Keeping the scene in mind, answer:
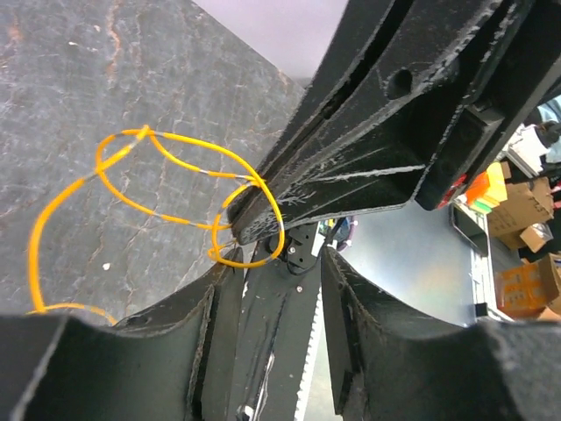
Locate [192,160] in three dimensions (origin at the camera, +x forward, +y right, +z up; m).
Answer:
(0.462, -0.126, 0.069)

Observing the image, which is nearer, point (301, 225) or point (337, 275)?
point (337, 275)

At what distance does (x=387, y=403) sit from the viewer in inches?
2.42

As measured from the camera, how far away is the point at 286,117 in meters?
0.605

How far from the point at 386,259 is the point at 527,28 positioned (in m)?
0.538

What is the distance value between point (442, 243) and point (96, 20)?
730mm

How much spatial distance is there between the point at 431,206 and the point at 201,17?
57.6 centimetres

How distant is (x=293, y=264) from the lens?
0.481m

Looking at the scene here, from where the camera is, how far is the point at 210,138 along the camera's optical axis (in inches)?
19.40

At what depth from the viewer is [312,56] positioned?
65.6cm

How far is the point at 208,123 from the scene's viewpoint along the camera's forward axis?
501 mm

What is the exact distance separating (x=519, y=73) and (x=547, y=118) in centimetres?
137.1

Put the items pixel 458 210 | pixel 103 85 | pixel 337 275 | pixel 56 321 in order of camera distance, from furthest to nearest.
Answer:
pixel 458 210 > pixel 103 85 > pixel 337 275 > pixel 56 321

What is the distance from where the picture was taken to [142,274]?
37.1cm

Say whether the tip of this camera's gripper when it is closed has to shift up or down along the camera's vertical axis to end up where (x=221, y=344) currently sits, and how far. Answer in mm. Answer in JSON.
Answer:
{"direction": "down", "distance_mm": 18}

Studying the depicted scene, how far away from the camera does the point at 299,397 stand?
41.8 cm

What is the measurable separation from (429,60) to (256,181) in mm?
69

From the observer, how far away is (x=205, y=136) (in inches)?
19.22

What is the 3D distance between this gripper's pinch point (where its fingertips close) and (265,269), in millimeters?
316

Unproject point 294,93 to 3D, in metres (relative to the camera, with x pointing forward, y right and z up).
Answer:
(0.644, 0.017, 0.221)

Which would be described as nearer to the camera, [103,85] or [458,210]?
[103,85]

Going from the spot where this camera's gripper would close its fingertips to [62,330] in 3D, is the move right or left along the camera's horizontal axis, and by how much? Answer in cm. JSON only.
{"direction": "left", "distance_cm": 2.0}

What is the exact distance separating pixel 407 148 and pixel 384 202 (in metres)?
0.025

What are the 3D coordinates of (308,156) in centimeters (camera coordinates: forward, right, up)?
(12.0, 0.8, 1.9)

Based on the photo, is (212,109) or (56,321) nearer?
(56,321)

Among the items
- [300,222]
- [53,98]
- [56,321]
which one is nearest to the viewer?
[56,321]

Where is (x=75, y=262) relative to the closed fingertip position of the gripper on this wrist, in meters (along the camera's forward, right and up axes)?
(0.190, -0.207, -0.032)
